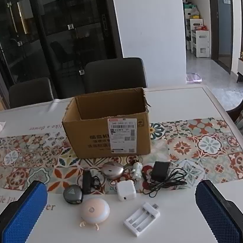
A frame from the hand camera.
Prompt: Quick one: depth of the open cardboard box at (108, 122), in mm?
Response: It's 465mm away.

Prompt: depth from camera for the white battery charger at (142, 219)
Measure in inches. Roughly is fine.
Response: Estimated at 15in.

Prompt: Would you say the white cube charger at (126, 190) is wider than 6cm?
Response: nope

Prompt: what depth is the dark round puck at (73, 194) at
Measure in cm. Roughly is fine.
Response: It's roughly 44cm from the lens.

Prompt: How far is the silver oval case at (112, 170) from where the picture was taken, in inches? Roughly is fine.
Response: Roughly 19in from the viewpoint.

